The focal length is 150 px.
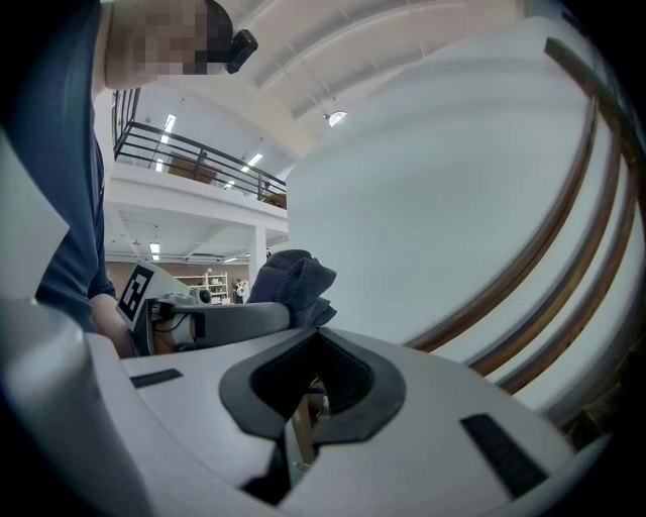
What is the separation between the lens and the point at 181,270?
452.2 centimetres

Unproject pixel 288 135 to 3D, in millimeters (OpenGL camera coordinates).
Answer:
(-1092, 3816, -4036)

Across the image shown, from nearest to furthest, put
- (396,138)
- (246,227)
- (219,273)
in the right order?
(396,138) → (246,227) → (219,273)

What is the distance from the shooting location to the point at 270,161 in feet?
15.69

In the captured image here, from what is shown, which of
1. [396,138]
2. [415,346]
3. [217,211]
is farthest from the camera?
[217,211]

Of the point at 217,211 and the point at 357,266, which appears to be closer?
the point at 357,266

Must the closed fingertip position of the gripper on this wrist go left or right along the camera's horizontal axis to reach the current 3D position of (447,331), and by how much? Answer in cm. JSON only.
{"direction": "right", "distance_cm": 37.9}

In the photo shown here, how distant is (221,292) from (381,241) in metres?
6.95

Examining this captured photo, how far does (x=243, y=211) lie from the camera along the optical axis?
2.45m

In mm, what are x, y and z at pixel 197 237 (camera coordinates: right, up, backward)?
(-2979, 445, -3024)

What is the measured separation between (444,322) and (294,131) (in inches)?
231.23

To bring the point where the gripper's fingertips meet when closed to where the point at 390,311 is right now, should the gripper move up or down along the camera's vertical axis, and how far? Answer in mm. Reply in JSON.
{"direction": "down", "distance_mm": 158}

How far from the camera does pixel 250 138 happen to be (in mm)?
3752

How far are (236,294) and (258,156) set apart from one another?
5.18 meters

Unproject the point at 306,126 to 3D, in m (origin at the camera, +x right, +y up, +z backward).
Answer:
(-0.539, 4.264, -4.120)

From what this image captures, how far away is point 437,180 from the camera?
0.45 m

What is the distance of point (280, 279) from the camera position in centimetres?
13.5

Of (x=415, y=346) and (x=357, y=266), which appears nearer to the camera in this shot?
(x=415, y=346)

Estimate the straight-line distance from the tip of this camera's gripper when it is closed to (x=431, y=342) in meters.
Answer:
0.49

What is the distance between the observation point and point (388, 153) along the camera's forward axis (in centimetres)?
54.9

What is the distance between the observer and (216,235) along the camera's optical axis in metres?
2.84

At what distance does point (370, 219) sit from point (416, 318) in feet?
1.37

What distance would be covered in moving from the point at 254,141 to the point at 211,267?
16.394ft

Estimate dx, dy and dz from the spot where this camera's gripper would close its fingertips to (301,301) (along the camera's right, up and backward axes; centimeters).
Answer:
(-1.2, 1.4, -2.3)

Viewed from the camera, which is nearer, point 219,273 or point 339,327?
point 339,327

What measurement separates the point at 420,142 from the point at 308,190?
22.36 inches

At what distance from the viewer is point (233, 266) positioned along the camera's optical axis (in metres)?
6.08
